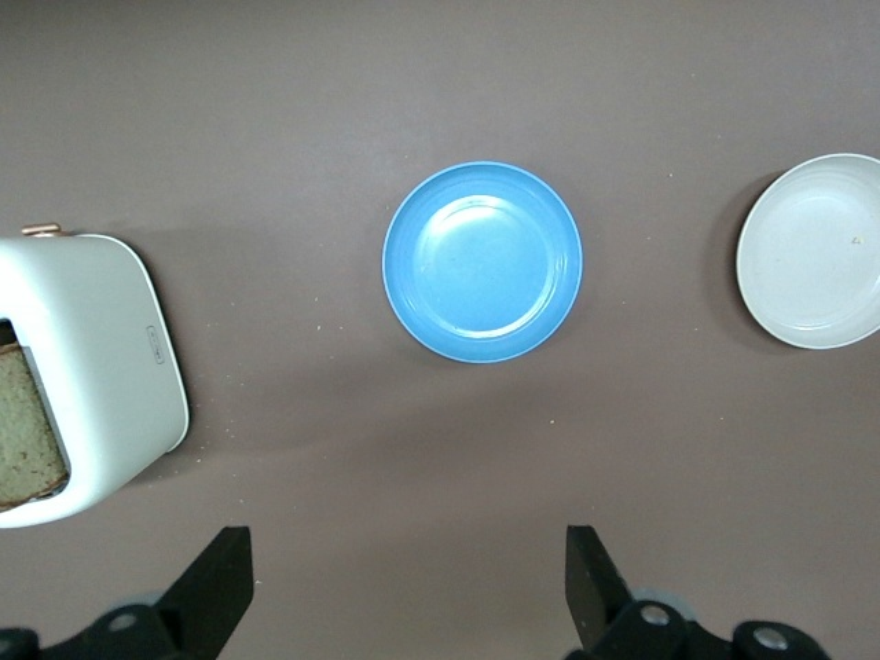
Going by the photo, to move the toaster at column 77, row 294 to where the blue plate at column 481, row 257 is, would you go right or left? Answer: Right.
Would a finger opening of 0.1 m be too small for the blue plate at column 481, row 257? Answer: Yep.
